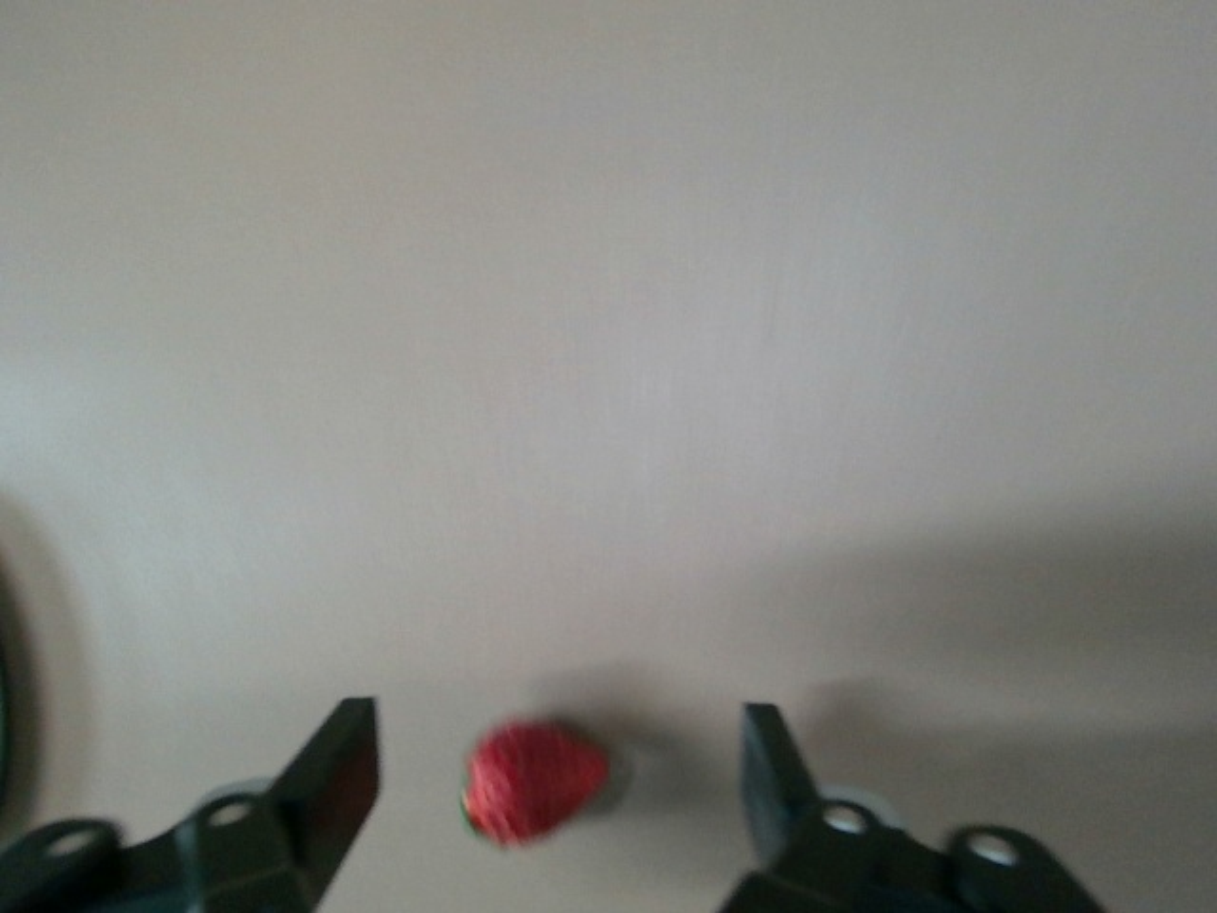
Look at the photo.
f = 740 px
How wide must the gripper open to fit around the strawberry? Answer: 3.6 cm
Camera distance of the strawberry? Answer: 18.9 cm
